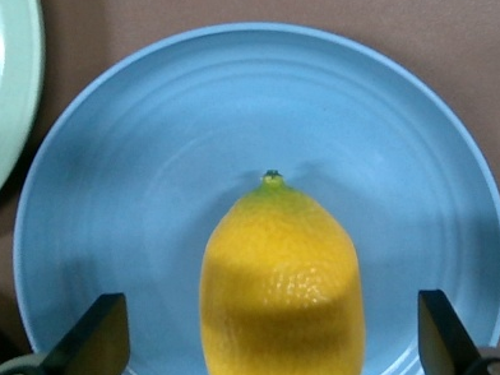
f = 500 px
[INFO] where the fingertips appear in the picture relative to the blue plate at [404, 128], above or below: below
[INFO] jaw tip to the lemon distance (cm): 1.1
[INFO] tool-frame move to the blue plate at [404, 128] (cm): right by 5.0, up by 5.2 and forward by 3.8
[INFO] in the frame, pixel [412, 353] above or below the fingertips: below
